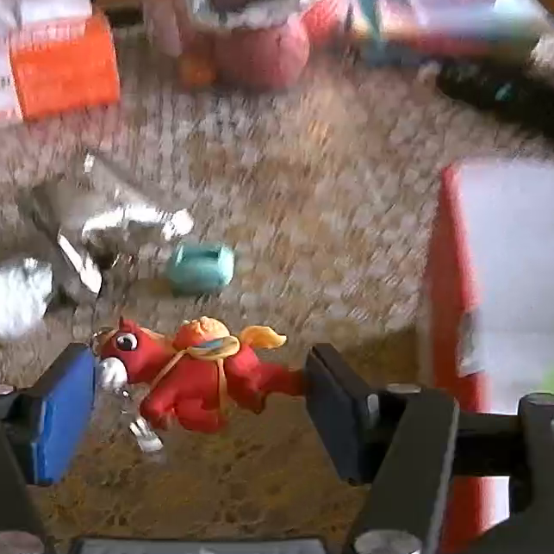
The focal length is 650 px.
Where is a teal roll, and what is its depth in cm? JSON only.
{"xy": [202, 268], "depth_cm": 36.4}
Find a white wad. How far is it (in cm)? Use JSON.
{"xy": [13, 294], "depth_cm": 34.6}
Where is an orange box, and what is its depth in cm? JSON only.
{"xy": [52, 70], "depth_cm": 52.0}
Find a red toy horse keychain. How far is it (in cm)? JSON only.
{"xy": [198, 376], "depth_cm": 13.2}
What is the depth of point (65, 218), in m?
0.365
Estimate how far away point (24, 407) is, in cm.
9.4
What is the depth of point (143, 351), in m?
0.134
